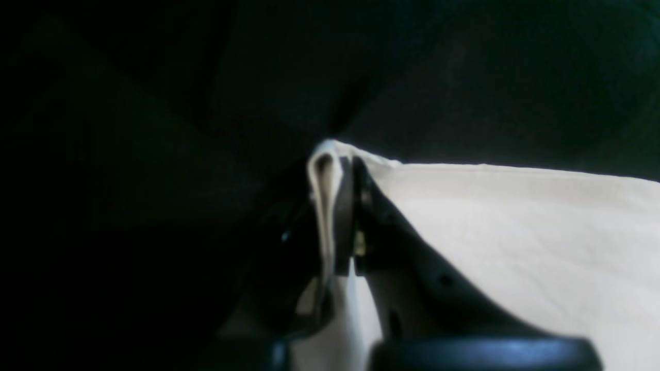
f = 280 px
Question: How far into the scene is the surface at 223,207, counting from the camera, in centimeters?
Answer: In this image, the depth of the surface at 223,207 is roughly 11.4 cm.

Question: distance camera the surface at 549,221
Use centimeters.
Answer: The surface at 549,221 is at a depth of 13.4 cm.

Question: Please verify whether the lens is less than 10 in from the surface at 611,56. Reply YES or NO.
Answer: YES

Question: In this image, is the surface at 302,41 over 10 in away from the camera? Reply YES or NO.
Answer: NO

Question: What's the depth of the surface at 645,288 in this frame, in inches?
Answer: Measured from the camera, the surface at 645,288 is 5.2 in away.

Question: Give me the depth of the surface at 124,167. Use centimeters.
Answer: Relative to the camera, the surface at 124,167 sits at a depth of 11.1 cm.

